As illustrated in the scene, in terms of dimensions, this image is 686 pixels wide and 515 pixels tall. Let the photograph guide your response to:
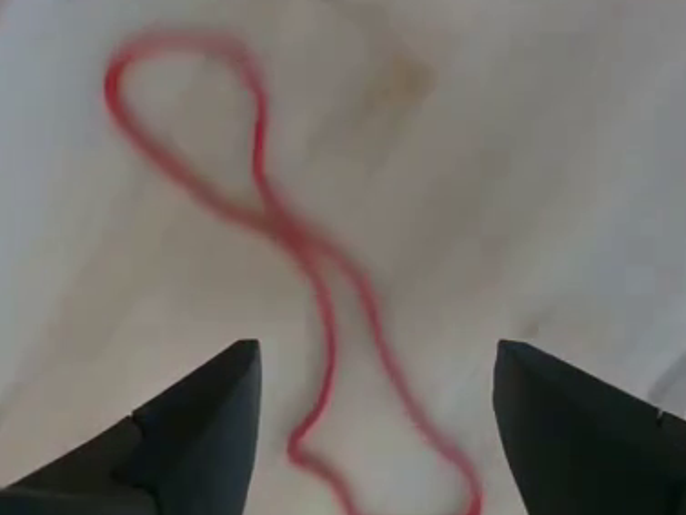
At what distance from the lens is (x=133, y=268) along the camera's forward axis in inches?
5.60

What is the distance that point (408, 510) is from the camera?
0.15m

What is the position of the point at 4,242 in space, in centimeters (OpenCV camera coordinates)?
(-8.3, -0.4, 14.2)

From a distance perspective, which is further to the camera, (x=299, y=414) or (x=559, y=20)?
(x=299, y=414)

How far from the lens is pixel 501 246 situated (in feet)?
0.45

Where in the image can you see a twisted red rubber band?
(293, 233)

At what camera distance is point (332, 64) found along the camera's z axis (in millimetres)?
130

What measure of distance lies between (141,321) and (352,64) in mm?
79

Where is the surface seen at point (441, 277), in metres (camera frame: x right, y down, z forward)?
(0.023, 0.005, 0.140)

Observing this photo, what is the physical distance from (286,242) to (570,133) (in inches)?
2.68

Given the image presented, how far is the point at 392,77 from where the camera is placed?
13.0 centimetres

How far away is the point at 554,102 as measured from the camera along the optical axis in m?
0.13

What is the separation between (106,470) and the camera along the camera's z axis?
6.0cm

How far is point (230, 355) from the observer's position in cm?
9.8

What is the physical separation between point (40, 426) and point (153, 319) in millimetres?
45

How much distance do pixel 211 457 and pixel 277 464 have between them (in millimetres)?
84

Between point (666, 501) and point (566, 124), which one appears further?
point (566, 124)

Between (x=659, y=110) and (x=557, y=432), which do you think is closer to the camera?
(x=557, y=432)
